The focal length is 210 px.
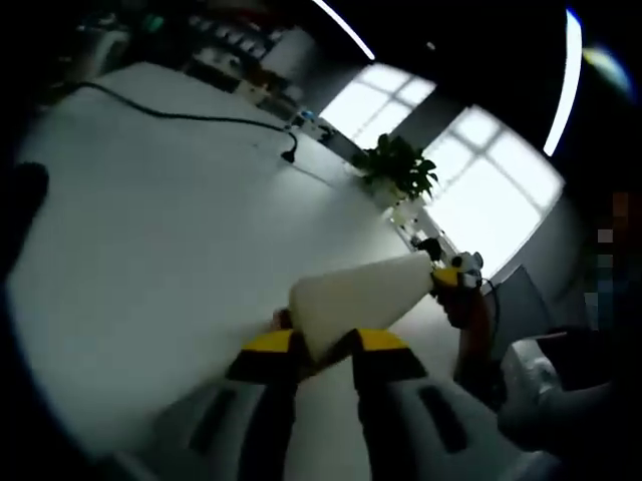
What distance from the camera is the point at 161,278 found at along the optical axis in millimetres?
105

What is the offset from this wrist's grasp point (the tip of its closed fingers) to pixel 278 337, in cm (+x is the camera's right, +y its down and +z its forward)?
(-2.3, 0.1, -2.5)

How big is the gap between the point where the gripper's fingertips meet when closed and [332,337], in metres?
0.018

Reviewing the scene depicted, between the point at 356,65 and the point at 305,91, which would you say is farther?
the point at 305,91

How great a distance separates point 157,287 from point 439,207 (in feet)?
9.078

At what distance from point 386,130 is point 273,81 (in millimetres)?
1908

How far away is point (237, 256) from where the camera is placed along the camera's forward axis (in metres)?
0.174

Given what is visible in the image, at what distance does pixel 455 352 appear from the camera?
1.196 ft

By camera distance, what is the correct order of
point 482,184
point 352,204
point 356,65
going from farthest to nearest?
point 356,65 > point 482,184 > point 352,204

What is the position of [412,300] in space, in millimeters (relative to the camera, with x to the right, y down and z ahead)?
(89, 65, 200)

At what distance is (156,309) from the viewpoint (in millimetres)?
90

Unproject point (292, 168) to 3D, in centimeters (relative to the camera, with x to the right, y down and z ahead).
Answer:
(-8.1, -16.1, 46.7)

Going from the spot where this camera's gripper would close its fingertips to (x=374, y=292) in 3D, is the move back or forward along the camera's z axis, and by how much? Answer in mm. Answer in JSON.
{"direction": "forward", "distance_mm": 24}

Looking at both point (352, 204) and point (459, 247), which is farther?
point (459, 247)

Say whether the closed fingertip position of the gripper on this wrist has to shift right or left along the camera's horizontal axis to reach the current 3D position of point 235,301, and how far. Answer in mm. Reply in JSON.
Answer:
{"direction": "left", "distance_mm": 65}

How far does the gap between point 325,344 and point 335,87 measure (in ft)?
16.032

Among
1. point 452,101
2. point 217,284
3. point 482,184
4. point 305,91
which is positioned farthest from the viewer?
point 305,91

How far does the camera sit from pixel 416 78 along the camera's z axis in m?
2.599

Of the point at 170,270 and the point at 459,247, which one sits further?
the point at 459,247

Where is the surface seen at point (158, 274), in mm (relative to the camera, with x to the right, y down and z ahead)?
(-113, 24, 106)

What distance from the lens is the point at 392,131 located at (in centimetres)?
284.6

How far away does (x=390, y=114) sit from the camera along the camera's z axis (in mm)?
2894

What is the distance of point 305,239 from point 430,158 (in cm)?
283.6

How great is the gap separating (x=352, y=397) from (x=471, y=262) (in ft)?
1.055

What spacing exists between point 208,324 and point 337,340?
0.272ft

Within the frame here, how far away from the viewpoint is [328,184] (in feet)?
1.909

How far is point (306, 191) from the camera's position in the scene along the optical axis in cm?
41.5
